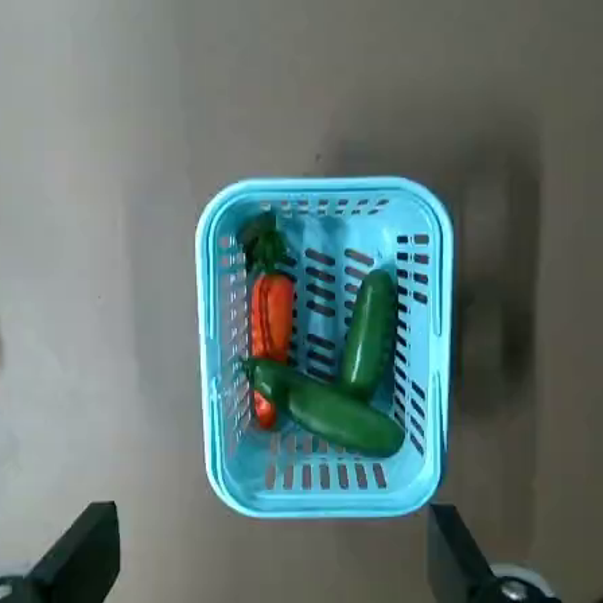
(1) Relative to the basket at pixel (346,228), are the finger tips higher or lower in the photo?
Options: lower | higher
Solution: lower
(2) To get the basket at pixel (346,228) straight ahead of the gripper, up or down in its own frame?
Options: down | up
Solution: up
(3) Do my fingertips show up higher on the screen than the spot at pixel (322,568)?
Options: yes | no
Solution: yes
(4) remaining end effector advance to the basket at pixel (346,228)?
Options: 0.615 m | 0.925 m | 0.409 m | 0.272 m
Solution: 0.409 m
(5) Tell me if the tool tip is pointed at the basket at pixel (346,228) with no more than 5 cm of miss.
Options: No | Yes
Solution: No
